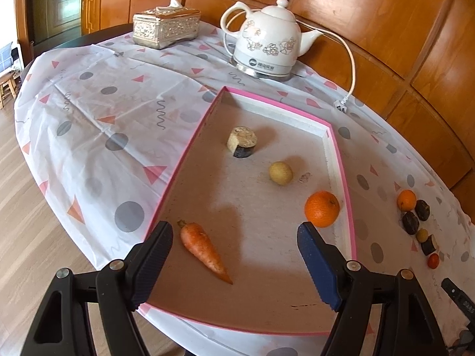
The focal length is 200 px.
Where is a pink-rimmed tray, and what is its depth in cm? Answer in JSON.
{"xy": [251, 216], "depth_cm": 19.6}
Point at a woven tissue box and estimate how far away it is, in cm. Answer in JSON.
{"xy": [159, 27], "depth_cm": 38.0}
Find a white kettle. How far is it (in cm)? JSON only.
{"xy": [269, 39], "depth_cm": 34.8}
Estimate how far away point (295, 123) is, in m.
0.311
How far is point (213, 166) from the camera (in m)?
0.224
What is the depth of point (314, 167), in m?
0.265
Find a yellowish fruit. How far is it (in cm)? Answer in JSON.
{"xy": [281, 173], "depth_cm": 21.7}
